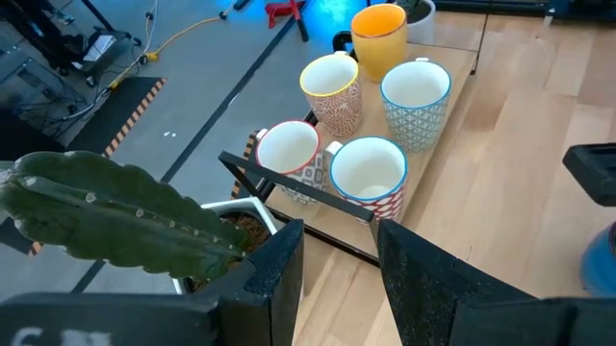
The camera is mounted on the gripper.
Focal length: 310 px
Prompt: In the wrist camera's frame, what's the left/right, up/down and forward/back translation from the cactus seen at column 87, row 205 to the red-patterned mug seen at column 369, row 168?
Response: Right: 0.208 meters, then up: 0.027 meters, then forward: 0.197 meters

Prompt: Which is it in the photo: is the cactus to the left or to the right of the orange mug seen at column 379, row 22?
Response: Left

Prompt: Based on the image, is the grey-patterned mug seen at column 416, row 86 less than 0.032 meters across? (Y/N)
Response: N

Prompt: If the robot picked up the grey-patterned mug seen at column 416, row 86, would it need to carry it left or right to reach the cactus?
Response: Left

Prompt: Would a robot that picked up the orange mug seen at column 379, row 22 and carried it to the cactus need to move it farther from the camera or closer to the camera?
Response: Closer

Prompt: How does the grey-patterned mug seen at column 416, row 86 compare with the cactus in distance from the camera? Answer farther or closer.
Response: Farther

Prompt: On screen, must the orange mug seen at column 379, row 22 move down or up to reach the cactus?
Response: Down

